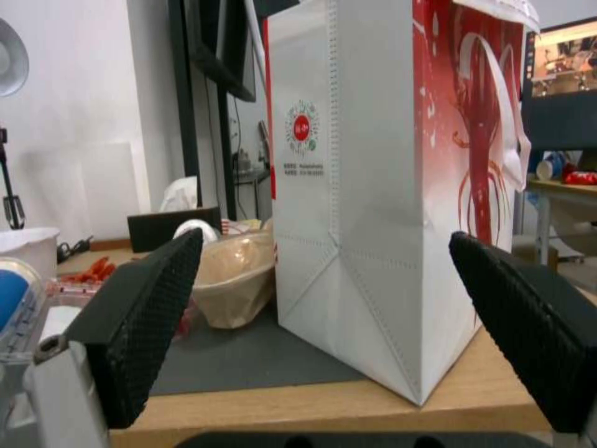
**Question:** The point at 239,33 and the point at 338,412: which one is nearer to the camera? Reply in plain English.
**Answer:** The point at 338,412 is the nearer one.

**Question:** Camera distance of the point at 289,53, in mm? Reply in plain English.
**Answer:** Roughly 316 millimetres.

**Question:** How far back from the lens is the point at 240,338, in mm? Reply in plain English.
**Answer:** Close to 368 millimetres.

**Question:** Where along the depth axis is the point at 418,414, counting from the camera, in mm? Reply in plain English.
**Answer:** Looks like 238 millimetres.

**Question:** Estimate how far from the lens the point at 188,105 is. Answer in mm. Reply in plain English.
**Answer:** Close to 972 millimetres.

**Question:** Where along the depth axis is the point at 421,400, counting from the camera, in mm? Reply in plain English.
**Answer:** 241 millimetres.

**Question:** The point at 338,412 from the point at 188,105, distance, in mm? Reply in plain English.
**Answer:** Best guess: 914 millimetres.

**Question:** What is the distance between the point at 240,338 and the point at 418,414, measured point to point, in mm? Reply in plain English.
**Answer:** 210 millimetres or so.

